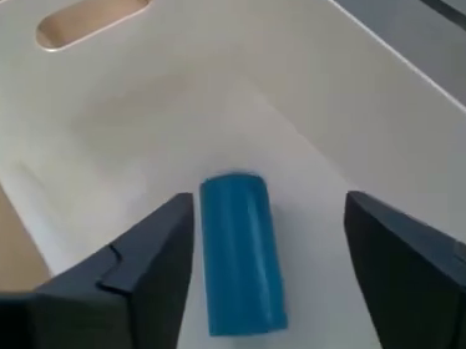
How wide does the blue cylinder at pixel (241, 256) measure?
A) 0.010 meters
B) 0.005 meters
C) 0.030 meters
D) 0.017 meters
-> C)
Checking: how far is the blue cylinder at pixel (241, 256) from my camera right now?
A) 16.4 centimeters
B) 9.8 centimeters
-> A)
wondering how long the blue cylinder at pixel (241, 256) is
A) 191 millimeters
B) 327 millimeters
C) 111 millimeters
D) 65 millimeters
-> D)
